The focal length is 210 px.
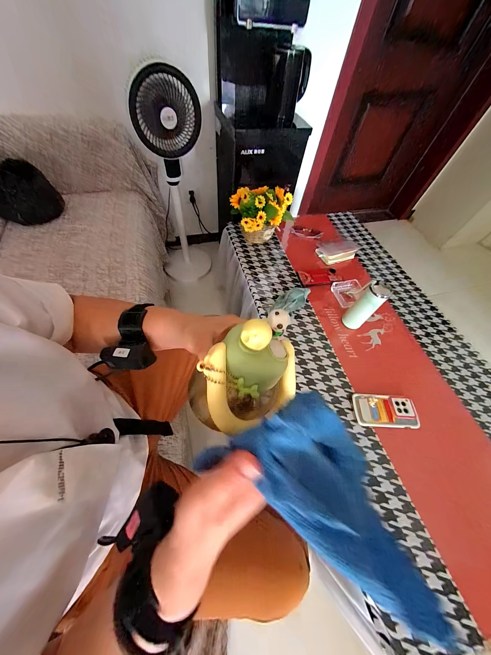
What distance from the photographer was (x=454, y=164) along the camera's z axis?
1407 mm

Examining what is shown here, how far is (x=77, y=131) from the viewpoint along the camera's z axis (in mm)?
816

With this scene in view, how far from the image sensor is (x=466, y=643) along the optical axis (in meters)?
0.366

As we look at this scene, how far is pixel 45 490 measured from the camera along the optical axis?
18.5cm

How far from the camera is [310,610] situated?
97.8cm

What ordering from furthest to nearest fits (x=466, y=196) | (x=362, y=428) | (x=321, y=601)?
(x=466, y=196)
(x=321, y=601)
(x=362, y=428)

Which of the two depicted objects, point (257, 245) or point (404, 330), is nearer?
point (404, 330)

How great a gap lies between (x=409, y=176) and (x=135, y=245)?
193.6 cm

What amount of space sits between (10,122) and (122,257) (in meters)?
0.604

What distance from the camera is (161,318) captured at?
0.298 meters

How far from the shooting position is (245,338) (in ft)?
0.682

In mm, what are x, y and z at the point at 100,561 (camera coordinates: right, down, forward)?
(-203, 327, 297)

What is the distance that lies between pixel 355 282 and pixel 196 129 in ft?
2.471

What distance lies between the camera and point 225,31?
67.7cm

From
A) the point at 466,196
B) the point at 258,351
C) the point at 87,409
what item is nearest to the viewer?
the point at 258,351

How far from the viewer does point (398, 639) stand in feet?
1.197

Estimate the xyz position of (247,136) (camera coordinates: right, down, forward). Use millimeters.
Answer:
(7, -817, 908)

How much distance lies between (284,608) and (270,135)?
1.365 metres

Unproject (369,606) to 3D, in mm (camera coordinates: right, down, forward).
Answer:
(238, 535, 408)

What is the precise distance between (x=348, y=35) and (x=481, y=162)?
1137 millimetres

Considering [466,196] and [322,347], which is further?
[466,196]

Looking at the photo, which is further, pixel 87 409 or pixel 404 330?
pixel 404 330

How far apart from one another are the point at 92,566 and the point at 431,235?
7.914ft
